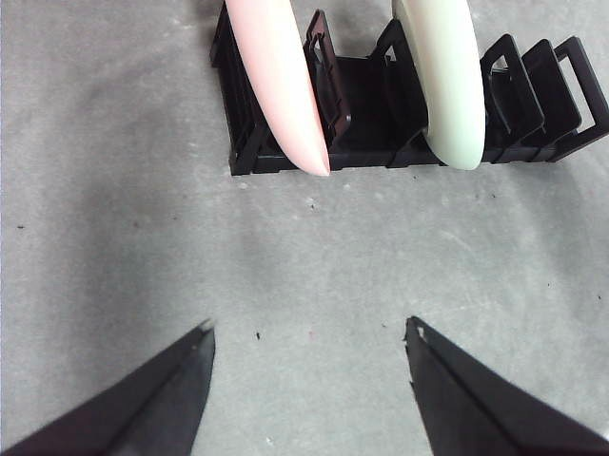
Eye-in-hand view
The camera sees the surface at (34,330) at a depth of 28.1 centimetres.
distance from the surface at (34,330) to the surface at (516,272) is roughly 42.4 centimetres
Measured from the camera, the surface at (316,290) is 36.1 centimetres away.
